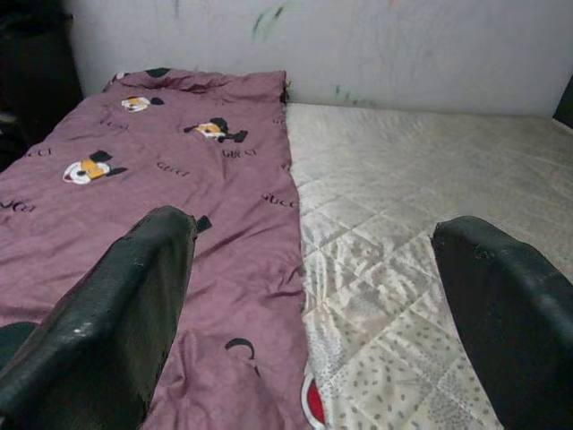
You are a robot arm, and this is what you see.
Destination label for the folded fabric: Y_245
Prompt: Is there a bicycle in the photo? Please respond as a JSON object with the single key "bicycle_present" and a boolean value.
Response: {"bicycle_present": false}

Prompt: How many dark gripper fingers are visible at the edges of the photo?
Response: Two dark gripper fingers are visible.

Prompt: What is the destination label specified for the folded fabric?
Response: Y_245

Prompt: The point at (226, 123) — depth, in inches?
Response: 43.8 in.

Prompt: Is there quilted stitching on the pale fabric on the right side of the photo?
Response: Yes, the pale fabric on the right has quilted stitching.

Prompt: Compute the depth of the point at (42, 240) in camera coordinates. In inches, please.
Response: 25.1 in.

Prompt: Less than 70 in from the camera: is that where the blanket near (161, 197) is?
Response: Yes.

